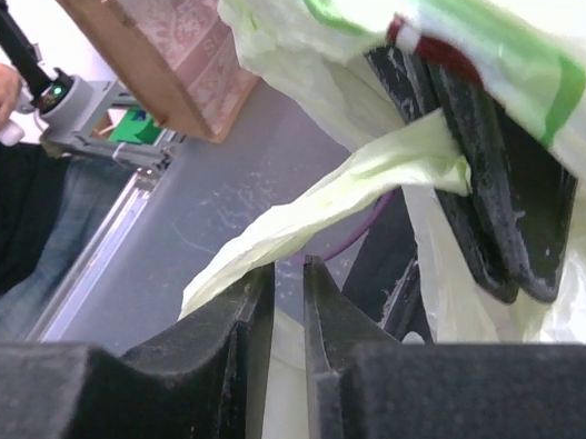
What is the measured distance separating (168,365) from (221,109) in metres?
0.648

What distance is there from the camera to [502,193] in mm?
88

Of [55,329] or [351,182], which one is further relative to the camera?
[55,329]

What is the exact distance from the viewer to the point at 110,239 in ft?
2.379

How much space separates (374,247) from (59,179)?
0.781 m

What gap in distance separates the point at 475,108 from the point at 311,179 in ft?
1.548

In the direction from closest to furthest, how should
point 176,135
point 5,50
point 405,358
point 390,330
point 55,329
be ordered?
point 405,358 < point 390,330 < point 55,329 < point 176,135 < point 5,50

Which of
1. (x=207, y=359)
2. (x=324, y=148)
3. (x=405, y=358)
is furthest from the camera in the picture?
(x=324, y=148)

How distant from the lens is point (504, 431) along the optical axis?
0.030 meters

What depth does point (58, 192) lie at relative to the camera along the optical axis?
3.235 ft

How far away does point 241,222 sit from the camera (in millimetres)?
585

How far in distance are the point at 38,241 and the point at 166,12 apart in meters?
0.594

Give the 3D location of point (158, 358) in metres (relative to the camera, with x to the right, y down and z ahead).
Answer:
(-0.020, 0.021, 0.073)

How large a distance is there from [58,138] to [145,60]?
1.458 ft

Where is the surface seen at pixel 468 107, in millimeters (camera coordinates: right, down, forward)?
(33, -21, 89)

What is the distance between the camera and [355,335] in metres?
0.085

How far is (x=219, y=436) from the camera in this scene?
0.067 meters

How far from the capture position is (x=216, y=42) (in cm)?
63.3

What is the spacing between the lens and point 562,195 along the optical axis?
95mm

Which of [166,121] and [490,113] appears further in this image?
[166,121]

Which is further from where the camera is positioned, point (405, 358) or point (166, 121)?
point (166, 121)

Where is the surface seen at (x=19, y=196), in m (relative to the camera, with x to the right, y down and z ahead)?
(-0.542, -0.047, 0.964)
